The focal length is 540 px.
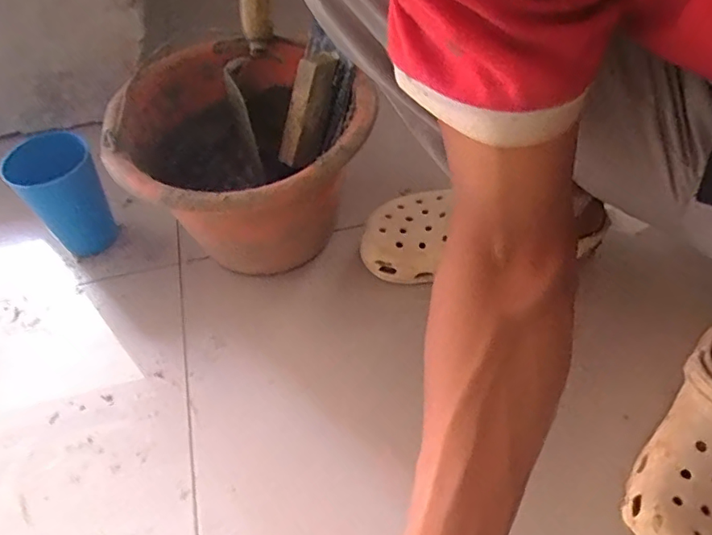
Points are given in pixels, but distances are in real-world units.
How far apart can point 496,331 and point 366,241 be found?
242mm

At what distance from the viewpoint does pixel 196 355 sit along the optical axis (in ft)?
1.72

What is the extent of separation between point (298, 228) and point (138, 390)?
0.692ft

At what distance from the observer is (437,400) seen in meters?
0.34

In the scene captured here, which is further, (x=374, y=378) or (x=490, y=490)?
(x=374, y=378)

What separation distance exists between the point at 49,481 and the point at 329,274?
0.31m

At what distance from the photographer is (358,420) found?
0.49 metres

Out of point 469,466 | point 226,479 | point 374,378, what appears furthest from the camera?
point 374,378

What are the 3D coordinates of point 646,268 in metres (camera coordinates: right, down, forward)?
(0.300, 0.001, 0.561)

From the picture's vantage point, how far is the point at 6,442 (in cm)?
47.9

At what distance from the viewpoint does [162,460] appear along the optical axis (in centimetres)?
46.4

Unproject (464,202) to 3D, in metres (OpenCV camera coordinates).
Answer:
(0.065, -0.039, 0.325)

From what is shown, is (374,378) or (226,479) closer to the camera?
(226,479)

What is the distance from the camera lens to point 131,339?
53.9 centimetres

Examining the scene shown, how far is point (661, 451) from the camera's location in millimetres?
418

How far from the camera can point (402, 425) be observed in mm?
483

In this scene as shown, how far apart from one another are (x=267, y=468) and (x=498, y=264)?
280 mm

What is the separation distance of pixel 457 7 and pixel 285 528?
0.40 m

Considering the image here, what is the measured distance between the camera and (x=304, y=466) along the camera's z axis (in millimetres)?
473

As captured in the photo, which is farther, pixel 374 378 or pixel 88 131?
pixel 88 131

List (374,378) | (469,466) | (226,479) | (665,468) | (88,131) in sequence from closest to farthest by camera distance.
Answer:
(469,466), (665,468), (226,479), (374,378), (88,131)

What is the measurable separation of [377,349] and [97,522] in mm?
275

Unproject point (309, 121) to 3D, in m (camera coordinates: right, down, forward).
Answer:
(-0.045, -0.143, 0.531)
